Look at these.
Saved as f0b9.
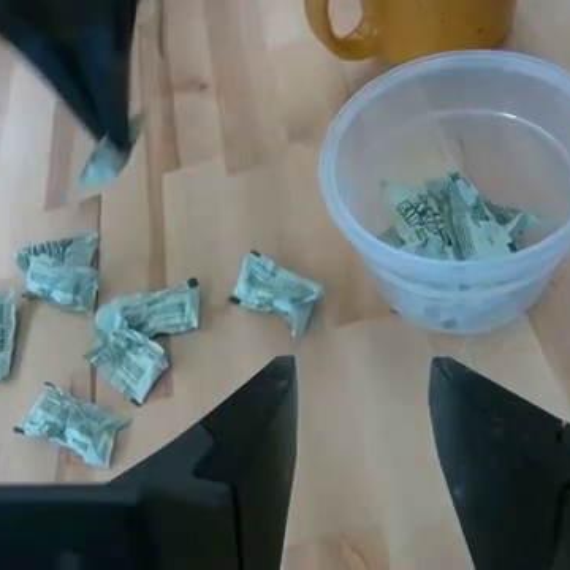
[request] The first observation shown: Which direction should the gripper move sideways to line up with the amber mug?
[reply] Right.
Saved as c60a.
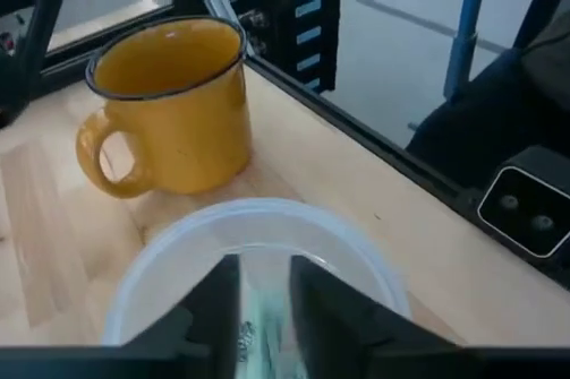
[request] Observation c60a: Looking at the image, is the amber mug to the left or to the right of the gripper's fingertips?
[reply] Left.
